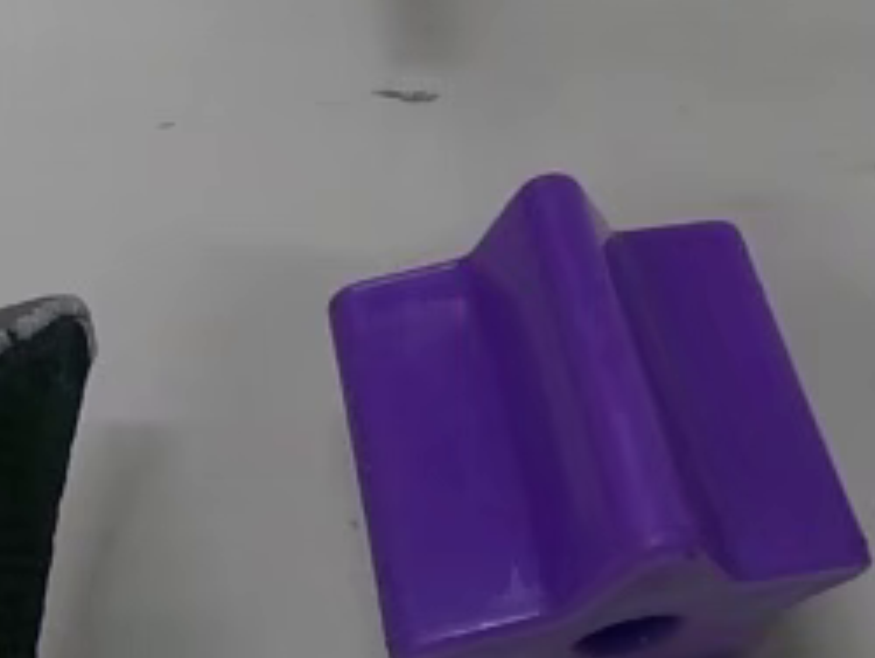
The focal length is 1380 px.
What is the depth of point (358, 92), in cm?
14.5
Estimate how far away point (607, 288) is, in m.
0.10
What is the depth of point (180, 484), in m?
0.12
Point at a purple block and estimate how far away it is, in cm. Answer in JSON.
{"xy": [593, 463], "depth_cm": 9.0}
